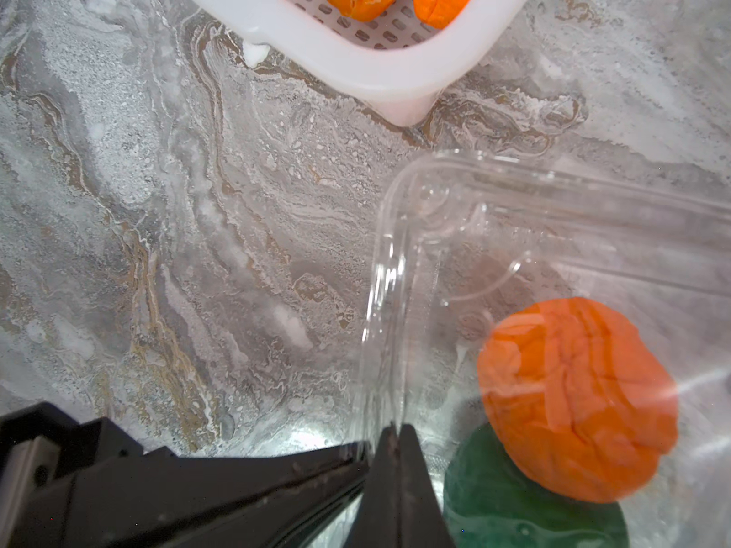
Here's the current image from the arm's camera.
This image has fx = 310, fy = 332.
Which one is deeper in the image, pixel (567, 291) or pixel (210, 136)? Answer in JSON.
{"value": "pixel (210, 136)"}
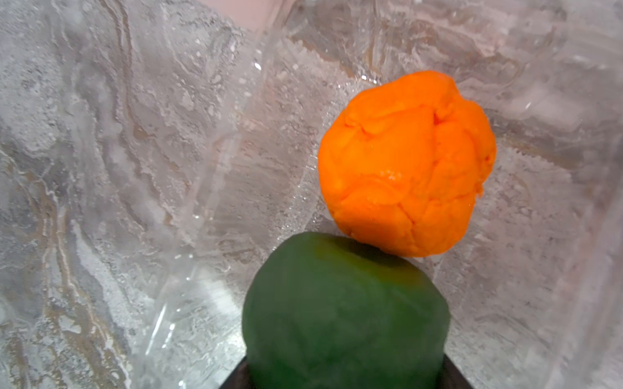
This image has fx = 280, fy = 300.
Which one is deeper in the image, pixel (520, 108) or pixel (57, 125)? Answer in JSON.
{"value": "pixel (57, 125)"}
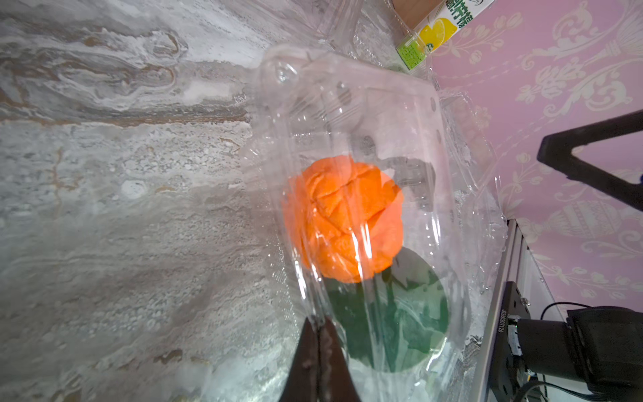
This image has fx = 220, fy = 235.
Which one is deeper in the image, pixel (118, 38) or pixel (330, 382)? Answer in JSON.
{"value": "pixel (118, 38)"}
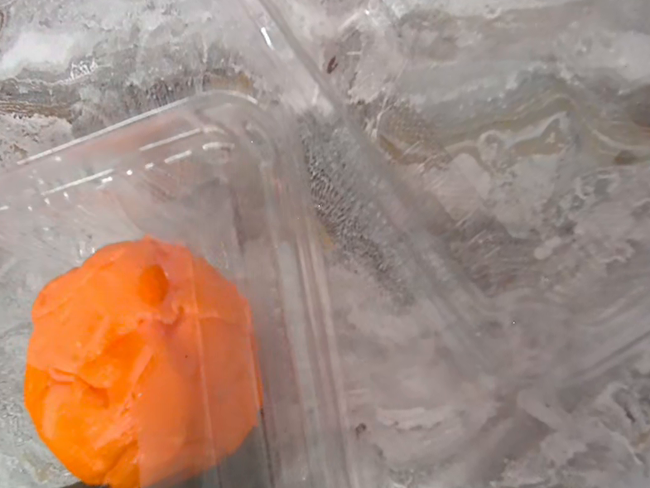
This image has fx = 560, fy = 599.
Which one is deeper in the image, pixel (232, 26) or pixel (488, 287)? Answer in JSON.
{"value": "pixel (232, 26)"}
